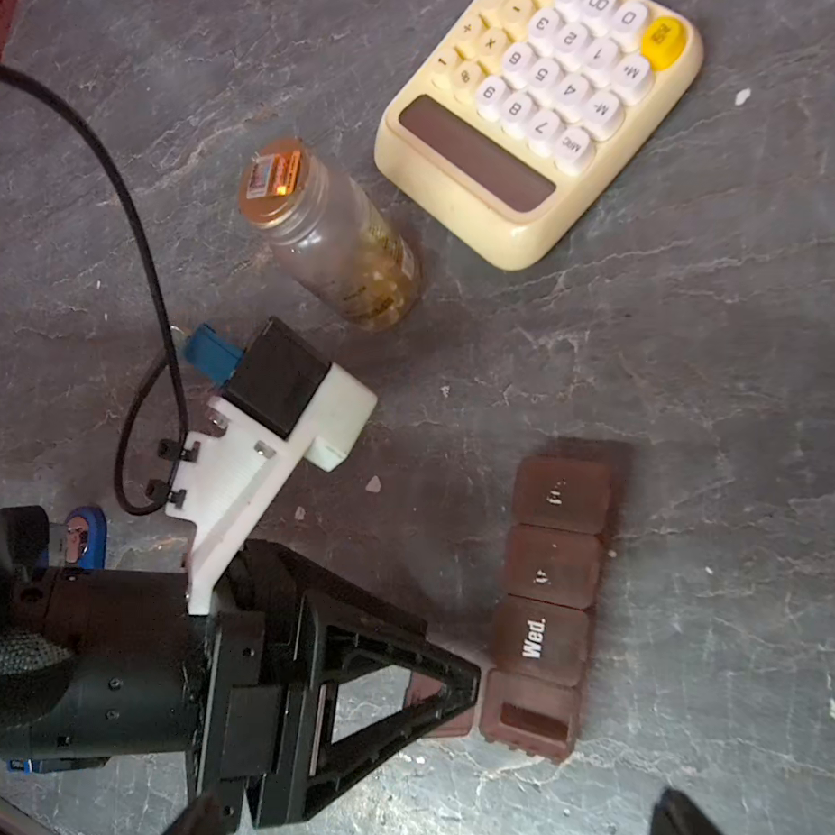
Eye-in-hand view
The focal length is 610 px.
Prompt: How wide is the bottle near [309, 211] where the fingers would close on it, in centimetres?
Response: approx. 4.8 cm

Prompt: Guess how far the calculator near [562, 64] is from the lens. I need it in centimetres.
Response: approx. 29.4 cm

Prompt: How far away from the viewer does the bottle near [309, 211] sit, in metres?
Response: approx. 0.256 m

